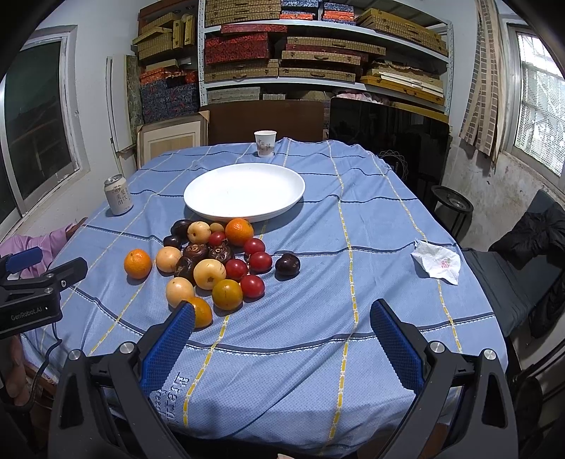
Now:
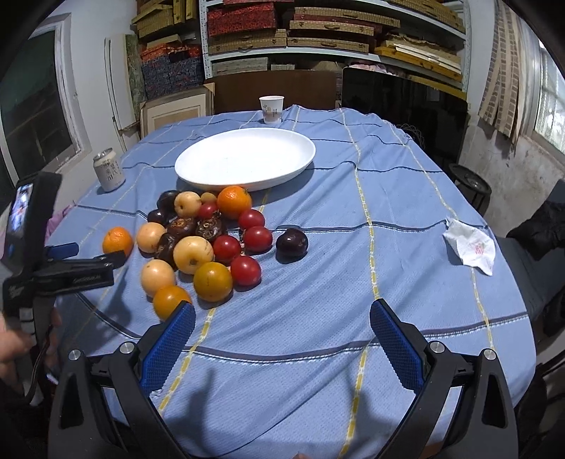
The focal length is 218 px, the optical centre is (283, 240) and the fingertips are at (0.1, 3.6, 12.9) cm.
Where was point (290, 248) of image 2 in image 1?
[287, 269]
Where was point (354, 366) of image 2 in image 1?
[338, 354]
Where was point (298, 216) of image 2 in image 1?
[292, 244]
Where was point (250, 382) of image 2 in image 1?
[261, 368]
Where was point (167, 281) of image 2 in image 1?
[189, 294]
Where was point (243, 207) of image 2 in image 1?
[247, 236]
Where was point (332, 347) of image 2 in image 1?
[321, 339]
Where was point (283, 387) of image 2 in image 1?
[286, 369]
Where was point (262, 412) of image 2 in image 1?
[272, 389]
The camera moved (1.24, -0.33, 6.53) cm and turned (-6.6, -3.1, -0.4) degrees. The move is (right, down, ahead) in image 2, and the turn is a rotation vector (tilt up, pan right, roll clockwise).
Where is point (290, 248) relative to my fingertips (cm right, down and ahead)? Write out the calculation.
Same point in image 1: (287, 269)
Lens distortion: small
Without the rotation = (287, 269) rotated by (6.6, 3.1, 0.4) degrees = (299, 244)
Shift in x = 299 - 290 = 9 px, too small to triangulate
Estimated depth ≈ 22.4 cm
Right of the camera = (x - centre x) × depth / focal length = (290 - 283) × 22.4 / 218 = 0.7 cm
Down from the camera = (y - centre y) × depth / focal length = (248 - 240) × 22.4 / 218 = 0.8 cm
Offset = (right, down, depth) - fingertips = (0.7, 0.8, 22.4) - (0.1, 3.6, 12.9) = (0.6, -2.8, 9.5) cm
Between the fingers? no
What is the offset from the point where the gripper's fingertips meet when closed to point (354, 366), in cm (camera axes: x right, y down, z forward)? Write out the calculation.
Same point in image 1: (338, 354)
Lens distortion: significant, but it mostly cancels in the depth
Without the rotation = (338, 354) rotated by (6.6, 3.1, 0.4) degrees = (347, 325)
Shift in y = 325 - 366 = -41 px
Pixels from centre = 325 - 240 = 85 px
Depth = (focal length × move down - pixels from centre × move ahead) / shift = (218 × (-0.33) - 85 × 6.53) / (-41) = (-71.94 - 555.05) / (-41) = -626.99 / (-41) = 15.3 cm
Right of the camera ≈ 5.8 cm
Down from the camera ≈ 10.4 cm
Offset = (right, down, depth) - fingertips = (5.8, 10.4, 15.3) - (0.1, 3.6, 12.9) = (5.7, 6.8, 2.4) cm
Between the fingers? no
